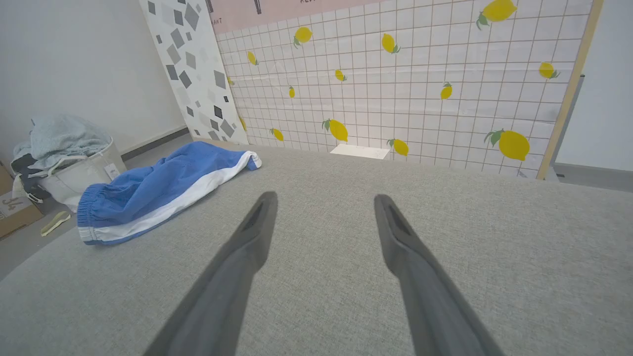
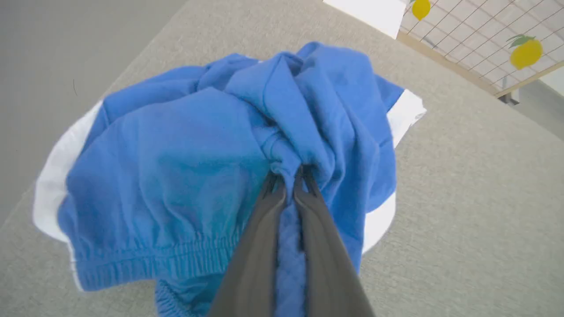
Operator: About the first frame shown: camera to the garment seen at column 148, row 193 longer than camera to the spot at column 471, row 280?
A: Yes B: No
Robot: A
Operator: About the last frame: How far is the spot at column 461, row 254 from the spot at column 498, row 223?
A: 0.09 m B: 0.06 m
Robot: B
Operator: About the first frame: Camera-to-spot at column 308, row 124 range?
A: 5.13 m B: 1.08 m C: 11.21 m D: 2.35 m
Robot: B
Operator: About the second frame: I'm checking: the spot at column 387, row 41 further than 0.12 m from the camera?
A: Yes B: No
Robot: A
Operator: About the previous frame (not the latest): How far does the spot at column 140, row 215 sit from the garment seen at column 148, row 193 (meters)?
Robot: 0.03 m
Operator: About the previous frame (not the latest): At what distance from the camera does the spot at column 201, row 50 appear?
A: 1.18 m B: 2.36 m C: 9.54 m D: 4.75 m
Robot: A
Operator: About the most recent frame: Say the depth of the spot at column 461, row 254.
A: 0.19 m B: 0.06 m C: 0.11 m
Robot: A
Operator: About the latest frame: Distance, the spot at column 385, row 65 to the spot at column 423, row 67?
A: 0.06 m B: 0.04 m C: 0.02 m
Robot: A
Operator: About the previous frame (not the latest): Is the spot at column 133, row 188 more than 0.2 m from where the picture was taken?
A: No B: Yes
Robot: B
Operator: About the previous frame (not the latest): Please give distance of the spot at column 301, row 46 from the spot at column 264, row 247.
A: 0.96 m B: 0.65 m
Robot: A
